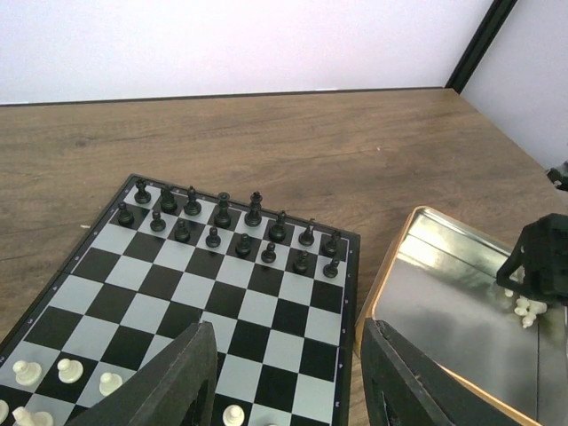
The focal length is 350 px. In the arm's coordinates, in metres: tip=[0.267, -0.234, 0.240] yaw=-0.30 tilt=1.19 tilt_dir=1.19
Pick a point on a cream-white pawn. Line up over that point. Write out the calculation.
Cream-white pawn: at (28, 372)
Going straight down, the gripper lands: below the picture
Error right in the picture ≈ -0.155 m
Error up in the picture ≈ 0.050 m
Picture right, in the arm's axes = (cos(yaw), sin(yaw)) = (cos(-0.30), sin(-0.30)) = (0.955, -0.296)
Picture up, in the arm's axes = (-sin(yaw), cos(yaw)) = (0.296, 0.955)
Move = error right × picture right + error up × picture up = -0.155 × (0.955, -0.296) + 0.050 × (0.296, 0.955) = (-0.133, 0.094) m
New position = tip + move = (0.267, -0.234) + (-0.133, 0.094) = (0.134, -0.140) m
Length of the move = √((-0.133)² + 0.094²) = 0.163 m
Lined up already (within 0.02 m)? 0.163 ≥ 0.02, so no
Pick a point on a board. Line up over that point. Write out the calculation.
Board: at (130, 287)
Going straight down, the gripper lands: below the picture
Error right in the picture ≈ -0.107 m
Error up in the picture ≈ 0.129 m
Picture right, in the arm's axes = (cos(yaw), sin(yaw)) = (cos(-0.30), sin(-0.30)) = (0.955, -0.296)
Picture up, in the arm's axes = (-sin(yaw), cos(yaw)) = (0.296, 0.955)
Move = error right × picture right + error up × picture up = -0.107 × (0.955, -0.296) + 0.129 × (0.296, 0.955) = (-0.064, 0.155) m
New position = tip + move = (0.267, -0.234) + (-0.064, 0.155) = (0.203, -0.079) m
Length of the move = √((-0.064)² + 0.155²) = 0.168 m
Lined up already (within 0.02 m)? 0.168 ≥ 0.02, so no
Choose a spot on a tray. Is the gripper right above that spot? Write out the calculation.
Tray: at (437, 292)
Going straight down, the gripper lands: below the picture
Error right in the picture ≈ 0.216 m
Error up in the picture ≈ 0.166 m
Picture right, in the arm's axes = (cos(yaw), sin(yaw)) = (cos(-0.30), sin(-0.30)) = (0.955, -0.296)
Picture up, in the arm's axes = (-sin(yaw), cos(yaw)) = (0.296, 0.955)
Move = error right × picture right + error up × picture up = 0.216 × (0.955, -0.296) + 0.166 × (0.296, 0.955) = (0.255, 0.095) m
New position = tip + move = (0.267, -0.234) + (0.255, 0.095) = (0.522, -0.139) m
Length of the move = √(0.255² + 0.095²) = 0.272 m
Lined up (within 0.02 m)? 0.272 ≥ 0.02, so no
